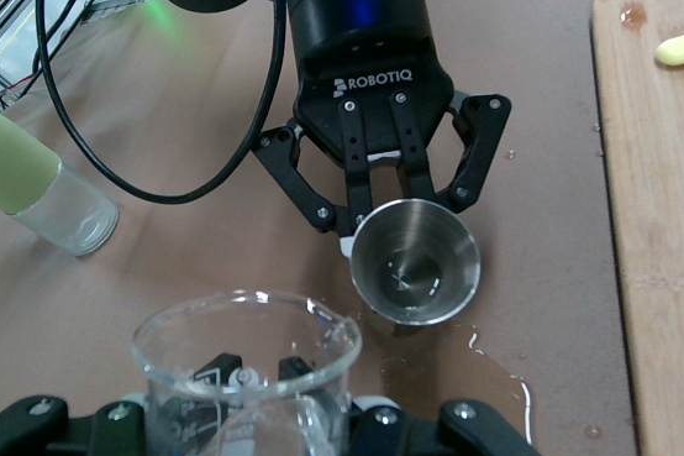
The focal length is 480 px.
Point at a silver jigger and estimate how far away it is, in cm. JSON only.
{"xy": [414, 255], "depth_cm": 19.2}
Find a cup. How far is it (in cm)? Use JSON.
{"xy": [216, 403], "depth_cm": 10.3}
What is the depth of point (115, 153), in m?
0.59
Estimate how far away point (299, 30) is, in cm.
24.8
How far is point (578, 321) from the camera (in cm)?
26.1
